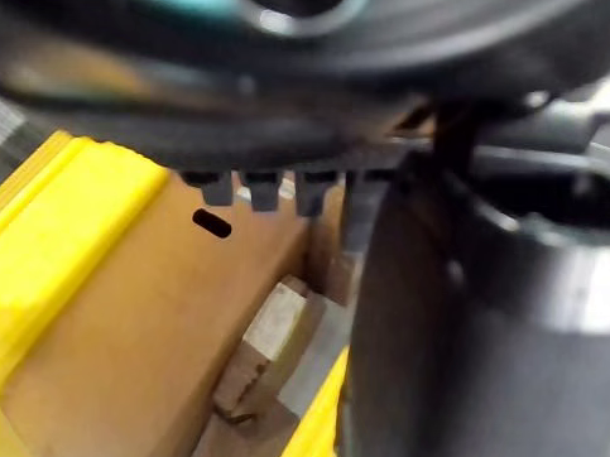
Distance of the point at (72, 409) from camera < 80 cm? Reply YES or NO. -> YES
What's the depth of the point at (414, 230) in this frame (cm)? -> ~5.6 cm
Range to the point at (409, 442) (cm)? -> ~5.5 cm
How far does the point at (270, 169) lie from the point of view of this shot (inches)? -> ~3.1 in
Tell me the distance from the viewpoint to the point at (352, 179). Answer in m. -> ~0.113 m
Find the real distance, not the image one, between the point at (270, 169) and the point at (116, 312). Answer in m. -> ~0.576 m
